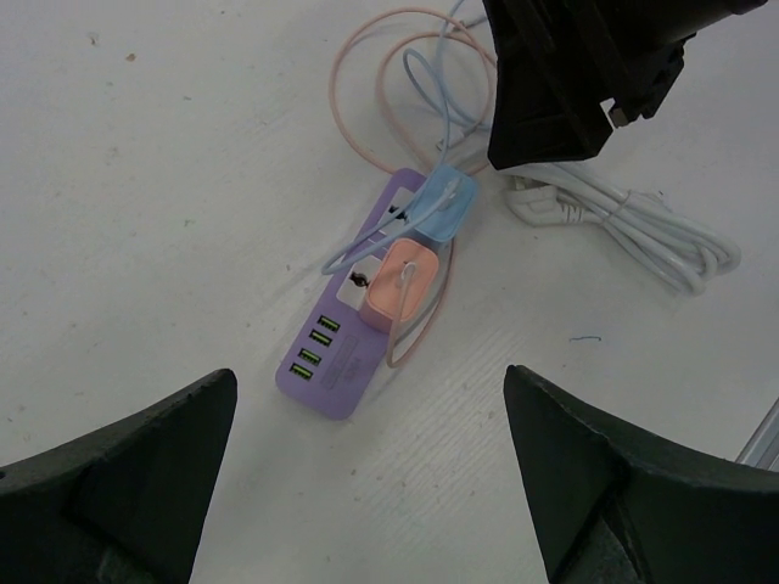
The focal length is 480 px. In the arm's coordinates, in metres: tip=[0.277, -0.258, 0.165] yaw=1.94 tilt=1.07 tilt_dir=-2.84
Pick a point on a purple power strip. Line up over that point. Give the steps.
Purple power strip: pixel (334, 388)
Going straight down, the gripper lands at: (353, 387)
Error right in the picture ≈ -0.011 m
Error up in the picture ≈ 0.000 m
Picture right, in the arm's axes = (cos(yaw), sin(yaw)) = (cos(1.94), sin(1.94)) = (-0.361, 0.933)
Picture up, in the arm's axes = (-sin(yaw), cos(yaw)) = (-0.933, -0.361)
Move = error right * picture right + error up * picture up = -0.011 * (-0.361, 0.933) + 0.000 * (-0.933, -0.361) = (0.004, -0.010) m
New position = tip + move = (0.277, -0.258) + (0.004, -0.010) = (0.281, -0.268) m
Distance to move = sqrt(0.004^2 + (-0.010)^2) = 0.011 m
Lined up before the move (within 0.02 m)? 0.011 < 0.02, so yes
